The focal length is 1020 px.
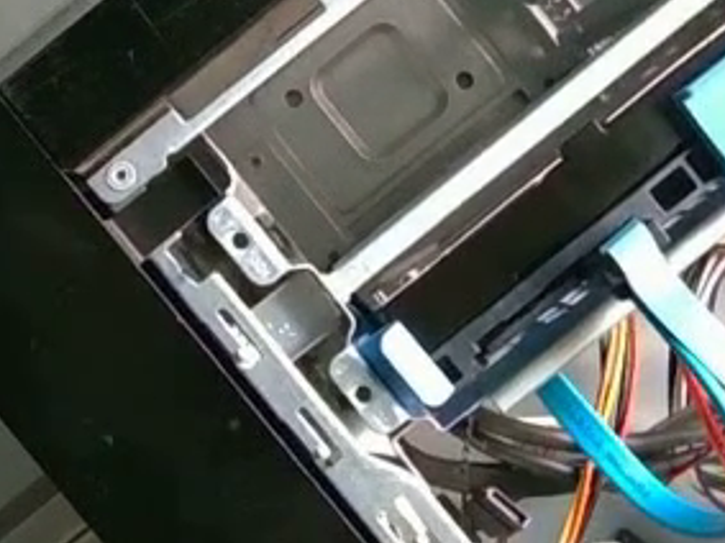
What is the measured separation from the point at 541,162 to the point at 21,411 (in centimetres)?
10.4

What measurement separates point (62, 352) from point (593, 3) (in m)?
0.19

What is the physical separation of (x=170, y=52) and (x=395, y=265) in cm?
6.3

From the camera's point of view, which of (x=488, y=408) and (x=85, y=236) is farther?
(x=488, y=408)

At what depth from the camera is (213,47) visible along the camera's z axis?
16.7 centimetres

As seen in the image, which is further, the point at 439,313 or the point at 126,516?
the point at 439,313

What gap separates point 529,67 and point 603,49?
0.490ft

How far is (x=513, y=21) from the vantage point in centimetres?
34.2

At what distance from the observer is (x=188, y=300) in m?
0.17

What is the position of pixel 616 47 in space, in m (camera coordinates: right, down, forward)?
(0.047, -0.042, 0.193)

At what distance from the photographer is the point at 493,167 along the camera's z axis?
0.629ft

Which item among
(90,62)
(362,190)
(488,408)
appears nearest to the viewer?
(90,62)

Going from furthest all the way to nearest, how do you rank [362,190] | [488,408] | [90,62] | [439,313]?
[362,190] → [488,408] → [439,313] → [90,62]

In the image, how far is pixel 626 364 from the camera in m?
0.28

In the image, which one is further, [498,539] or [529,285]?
[498,539]

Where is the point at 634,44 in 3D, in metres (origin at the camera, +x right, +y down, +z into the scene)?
(0.051, -0.043, 0.193)

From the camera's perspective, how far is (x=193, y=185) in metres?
0.17

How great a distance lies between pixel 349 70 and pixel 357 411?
17.7cm

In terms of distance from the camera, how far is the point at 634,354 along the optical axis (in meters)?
0.28

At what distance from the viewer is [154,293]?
0.17 metres

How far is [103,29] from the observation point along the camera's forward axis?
0.17m

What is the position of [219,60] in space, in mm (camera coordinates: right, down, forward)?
(-25, -36, 172)

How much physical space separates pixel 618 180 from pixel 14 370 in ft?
0.38
